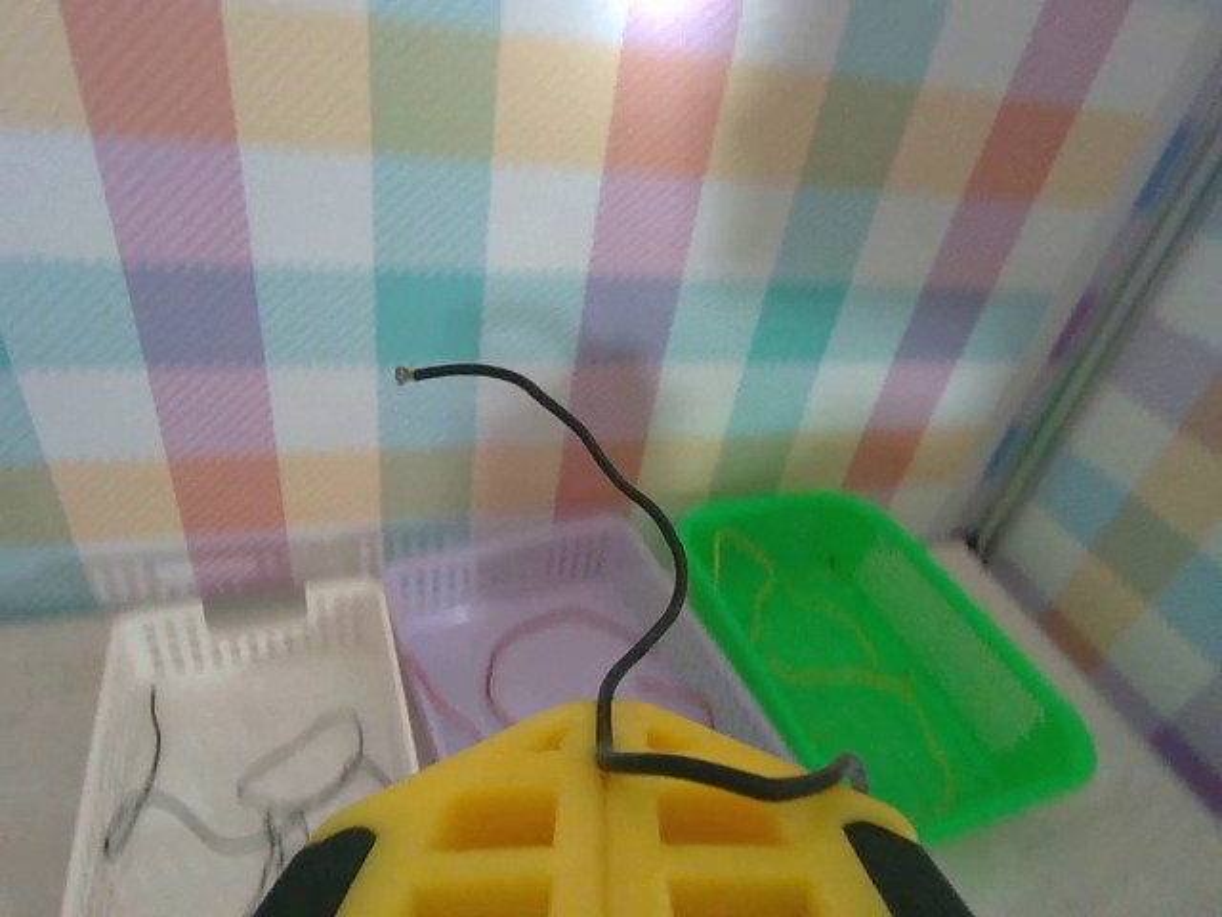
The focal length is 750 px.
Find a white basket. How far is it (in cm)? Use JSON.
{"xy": [243, 679], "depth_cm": 65.5}
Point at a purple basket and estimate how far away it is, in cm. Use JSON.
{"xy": [510, 629], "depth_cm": 74.8}
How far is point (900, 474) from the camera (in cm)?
91.1
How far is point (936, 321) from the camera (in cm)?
77.8
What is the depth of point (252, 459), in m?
0.66
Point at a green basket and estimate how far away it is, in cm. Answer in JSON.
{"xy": [867, 658], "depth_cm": 78.1}
